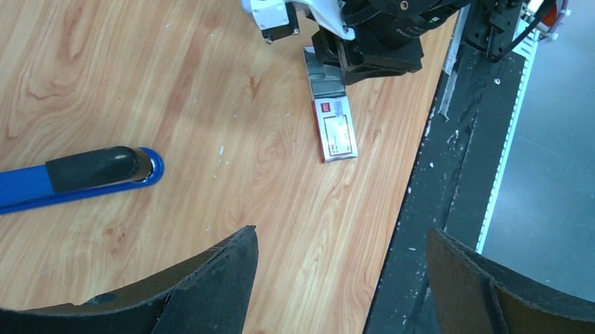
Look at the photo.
measured fingertip distance to the stapler located at (80, 170) (meters)	0.231
the black rail located at (447, 159) offset from gripper (L/R) (meters)	right by 0.130
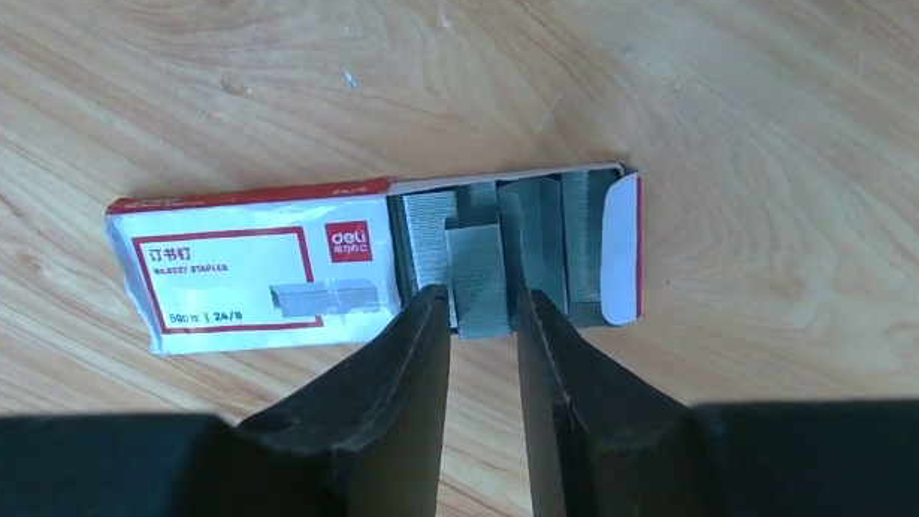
measured fingertip distance to the short staple strip located at (474, 263) (meters)	0.010
the staple box located at (253, 277) offset from gripper (L/R) (meters)	left by 0.057
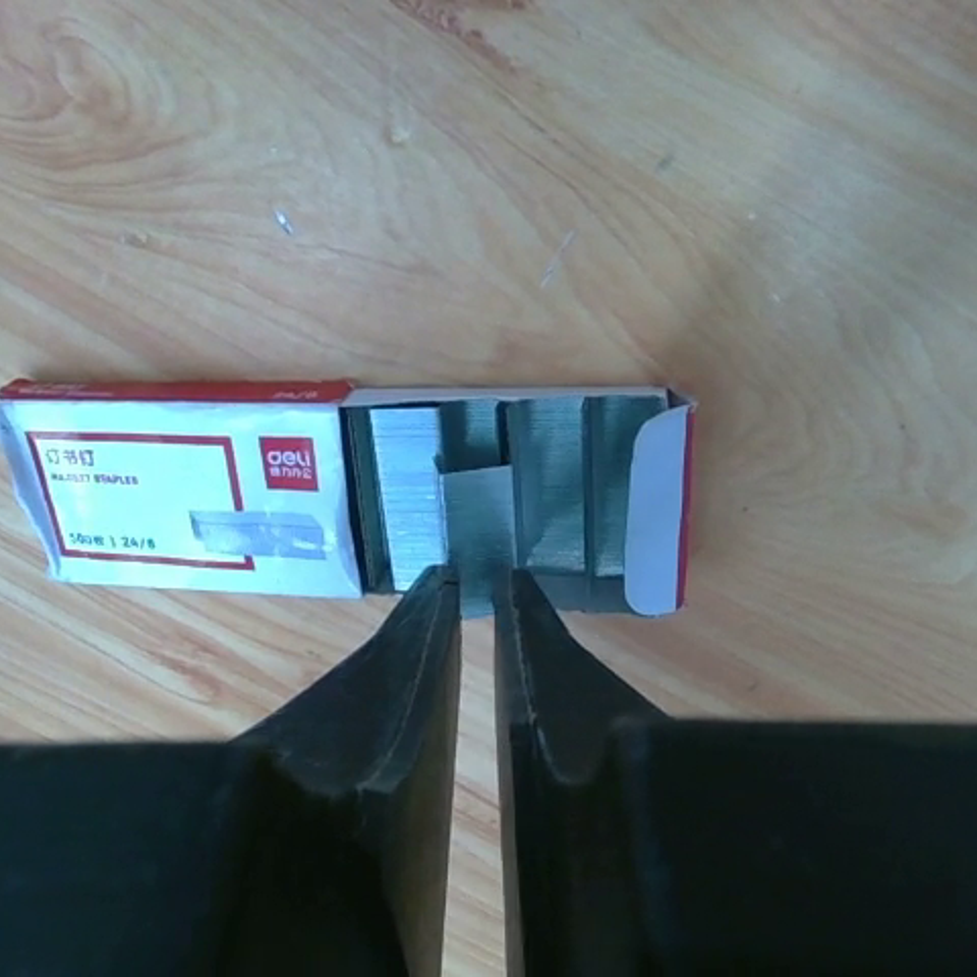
measured fingertip distance to the thin staple strip located at (475, 509) (meters)	0.013
the open staple box located at (171, 509) offset from gripper (L/R) (meters)	left by 0.055
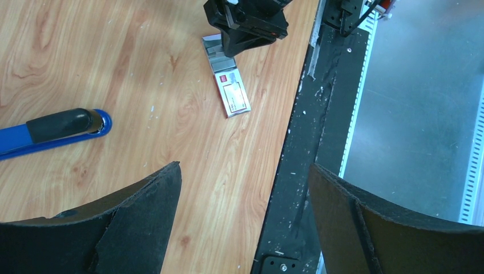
measured fingertip distance to the black base rail located at (308, 142) (meters)	0.298
